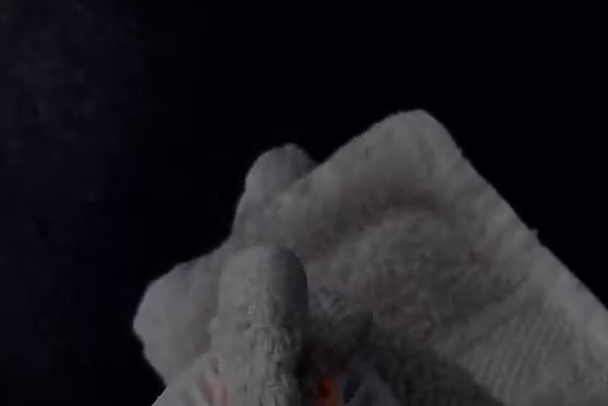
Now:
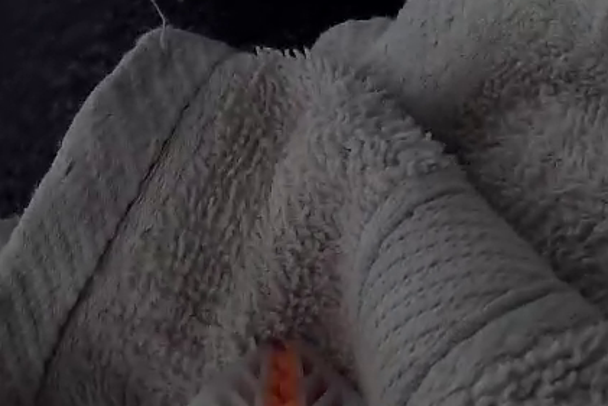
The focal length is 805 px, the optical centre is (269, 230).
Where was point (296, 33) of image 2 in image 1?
[247, 134]
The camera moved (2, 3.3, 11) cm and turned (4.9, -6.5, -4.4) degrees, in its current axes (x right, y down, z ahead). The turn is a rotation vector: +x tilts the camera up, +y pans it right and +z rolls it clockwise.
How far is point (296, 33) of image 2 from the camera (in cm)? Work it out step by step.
In image 1: (247, 134)
Lens distortion: small
With the camera's turn undone = (247, 134) rotated by (-4.9, 6.5, 4.4) degrees = (343, 205)
Shift in y = 205 − 33 = 172 px
Pixels from centre = 205 − 230 = -25 px
Depth = (focal length × move down − pixels from centre × move ahead) ÷ shift = (805 × 3.3 − (-25) × 11) ÷ 172 = (2656.5 − (-275)) ÷ 172 = 2931.5 ÷ 172 = 17.0 cm
